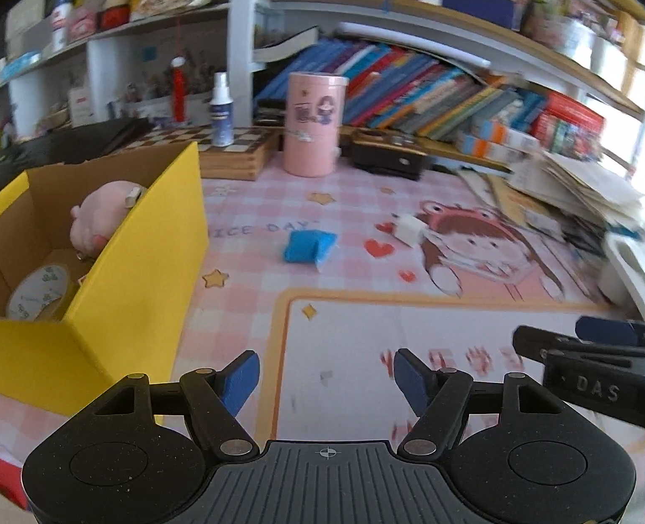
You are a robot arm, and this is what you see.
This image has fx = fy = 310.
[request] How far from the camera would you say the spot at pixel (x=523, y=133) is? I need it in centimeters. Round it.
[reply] About 53 cm from the camera.
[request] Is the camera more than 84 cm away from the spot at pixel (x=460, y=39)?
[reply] No
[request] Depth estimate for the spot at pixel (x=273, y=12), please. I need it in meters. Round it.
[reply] Its depth is about 0.59 m.
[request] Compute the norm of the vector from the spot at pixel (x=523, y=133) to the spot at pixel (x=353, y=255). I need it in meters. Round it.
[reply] I get 0.52 m.
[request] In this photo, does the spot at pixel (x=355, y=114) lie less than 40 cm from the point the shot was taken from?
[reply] No
